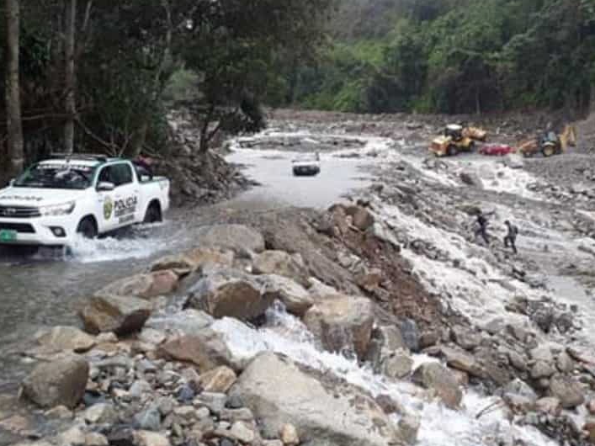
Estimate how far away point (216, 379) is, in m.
7.117
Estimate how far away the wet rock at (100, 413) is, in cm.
610.9
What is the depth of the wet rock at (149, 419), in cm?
615.6
